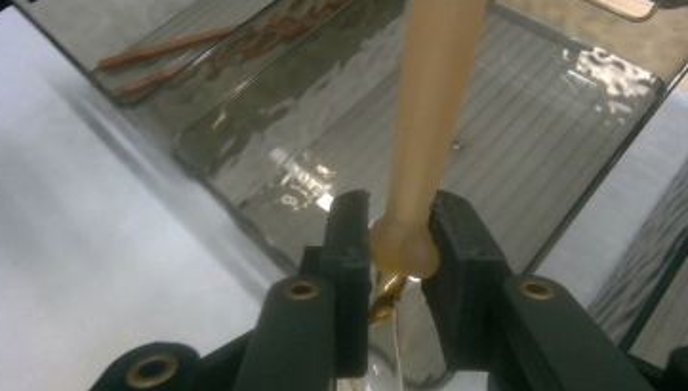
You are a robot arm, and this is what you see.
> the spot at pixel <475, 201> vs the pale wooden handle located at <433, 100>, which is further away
the spot at pixel <475, 201>
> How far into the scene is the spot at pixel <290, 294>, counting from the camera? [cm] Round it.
Somewhere near 7 centimetres.
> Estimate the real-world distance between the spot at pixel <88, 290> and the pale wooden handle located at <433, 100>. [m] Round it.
0.25 metres or so.
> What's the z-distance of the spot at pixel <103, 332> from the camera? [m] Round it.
0.23 metres from the camera.
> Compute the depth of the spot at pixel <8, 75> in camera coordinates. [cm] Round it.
That's 34 centimetres.
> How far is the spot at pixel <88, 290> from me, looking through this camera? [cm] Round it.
The camera is 25 centimetres from the spot at pixel <88, 290>.
